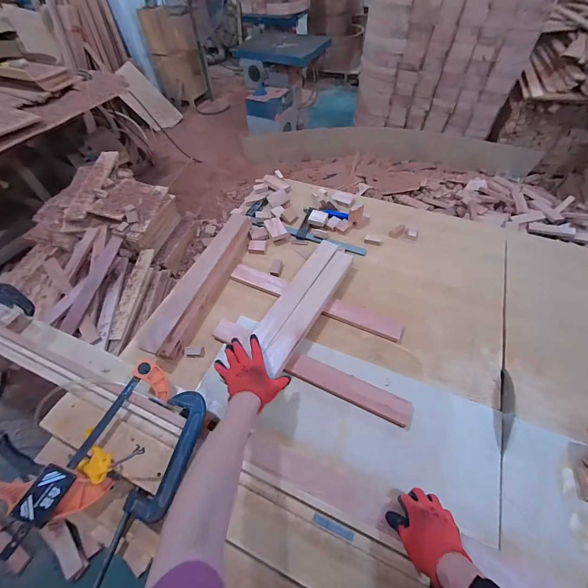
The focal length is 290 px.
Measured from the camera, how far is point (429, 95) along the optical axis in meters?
2.256

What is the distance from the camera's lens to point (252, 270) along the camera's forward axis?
0.939 m

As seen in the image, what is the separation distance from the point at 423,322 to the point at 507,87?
226.1 cm

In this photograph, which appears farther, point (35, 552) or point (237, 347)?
point (35, 552)

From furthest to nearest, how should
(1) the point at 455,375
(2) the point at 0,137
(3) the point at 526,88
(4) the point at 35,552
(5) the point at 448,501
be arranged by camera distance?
(3) the point at 526,88, (2) the point at 0,137, (4) the point at 35,552, (1) the point at 455,375, (5) the point at 448,501

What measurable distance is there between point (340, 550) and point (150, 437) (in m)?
0.440

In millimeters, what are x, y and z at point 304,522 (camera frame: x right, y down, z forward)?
(20, 432, 546)

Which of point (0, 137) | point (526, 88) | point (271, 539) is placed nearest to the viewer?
point (271, 539)

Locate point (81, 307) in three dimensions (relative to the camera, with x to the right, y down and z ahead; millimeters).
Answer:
(-969, 60, 1319)

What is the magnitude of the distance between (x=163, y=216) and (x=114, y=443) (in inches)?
54.11

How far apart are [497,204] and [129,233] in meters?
2.057

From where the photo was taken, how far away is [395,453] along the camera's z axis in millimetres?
645

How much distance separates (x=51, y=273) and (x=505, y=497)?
192.0 centimetres

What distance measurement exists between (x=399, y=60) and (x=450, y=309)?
2241 millimetres

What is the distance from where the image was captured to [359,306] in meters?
0.863

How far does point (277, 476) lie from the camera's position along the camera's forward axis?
58.4 cm

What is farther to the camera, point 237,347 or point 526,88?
point 526,88

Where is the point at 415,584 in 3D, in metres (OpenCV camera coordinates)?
(0.207, 0.495, 0.493)

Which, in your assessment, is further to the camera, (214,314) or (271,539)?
(214,314)

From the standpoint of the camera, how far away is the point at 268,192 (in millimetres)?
1170

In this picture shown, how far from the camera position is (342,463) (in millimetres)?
617

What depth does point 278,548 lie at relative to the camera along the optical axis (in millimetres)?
525

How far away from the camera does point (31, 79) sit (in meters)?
1.777
